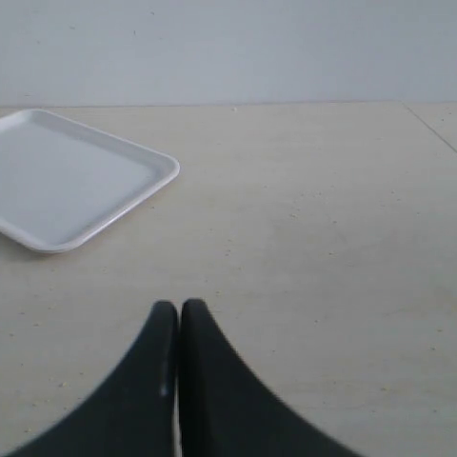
- how far till the fingertips are even with the white tray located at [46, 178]
No need to be exact.
- about 382 mm
- Tell me the sideways offset of the white tray relative to the end effector. No need to be exact.
- left: 141 mm
